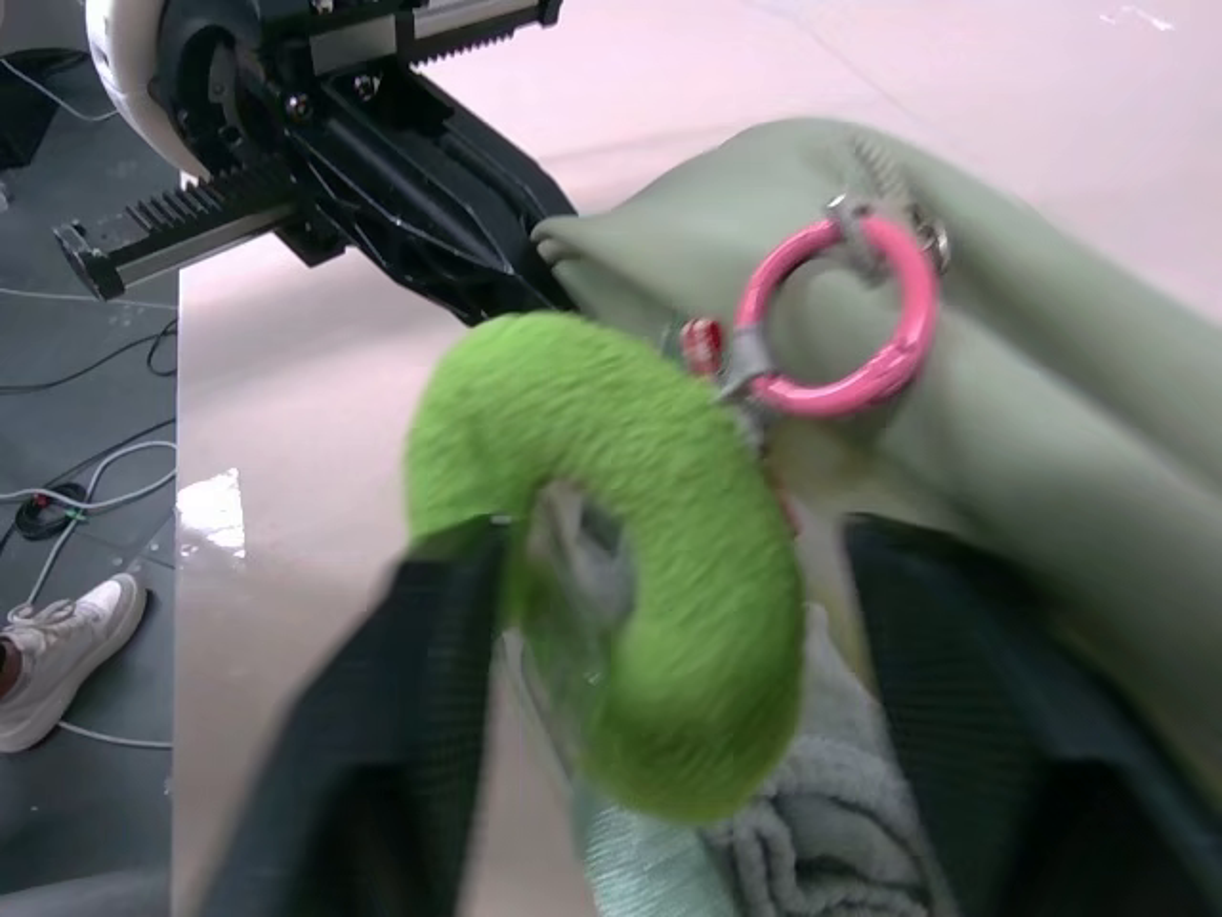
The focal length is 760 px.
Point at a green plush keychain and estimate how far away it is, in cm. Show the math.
Pixel: (541, 400)
Endpoints: (470, 332), (778, 758)
Size in pixels = sqrt((778 - 470)^2 + (758 - 332)^2) = 526 px
Real size: about 6.4 cm
Depth = focal length * real size / size in pixels = 760 * 6.4 / 526 = 9.2 cm
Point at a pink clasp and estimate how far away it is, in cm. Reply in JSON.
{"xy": [888, 371], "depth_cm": 8.3}
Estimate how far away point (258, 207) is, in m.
0.147
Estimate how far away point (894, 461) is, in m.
0.093
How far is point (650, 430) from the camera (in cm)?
8.8
